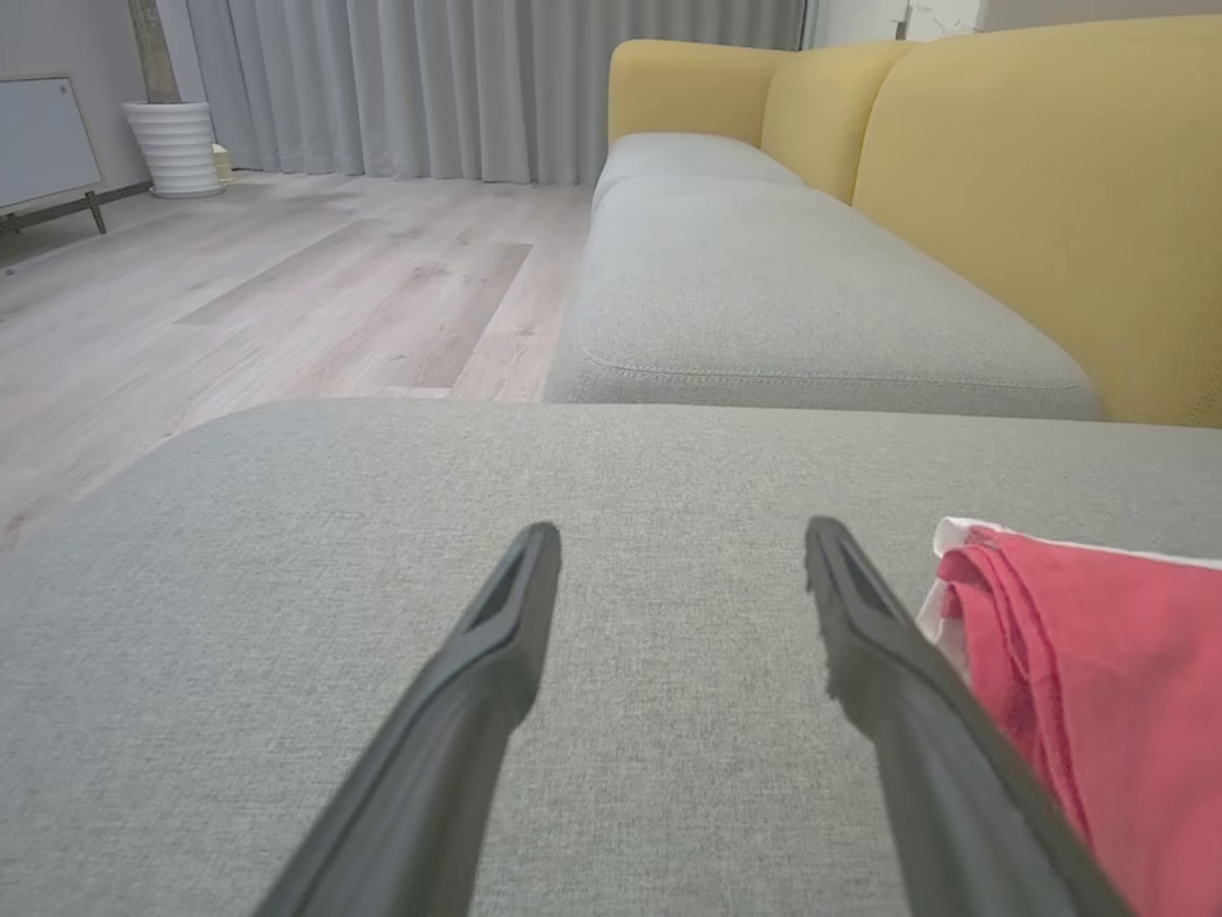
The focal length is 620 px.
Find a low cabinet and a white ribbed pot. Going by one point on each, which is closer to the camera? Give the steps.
Low cabinet: pixel (12, 142), depth ~ 168.4 cm
White ribbed pot: pixel (173, 148), depth ~ 253.3 cm
Compare the depths: 168.4 < 253.3
Closer to the camera: low cabinet
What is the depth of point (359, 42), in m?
3.02
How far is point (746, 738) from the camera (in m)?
0.20
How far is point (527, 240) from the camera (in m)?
2.33
